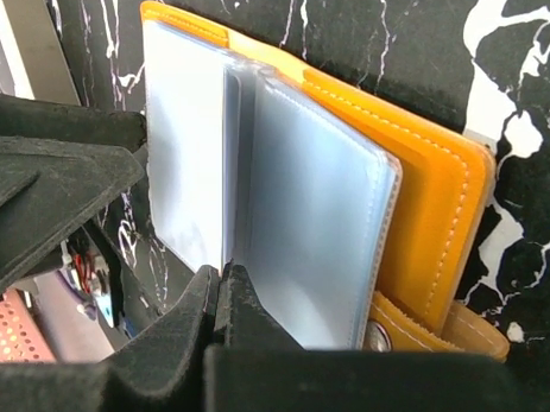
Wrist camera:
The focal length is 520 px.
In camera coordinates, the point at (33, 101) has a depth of 9 inches.
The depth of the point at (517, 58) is 4 inches.
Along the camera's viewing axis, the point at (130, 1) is 9 inches out.
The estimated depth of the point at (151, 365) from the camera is 3 inches.
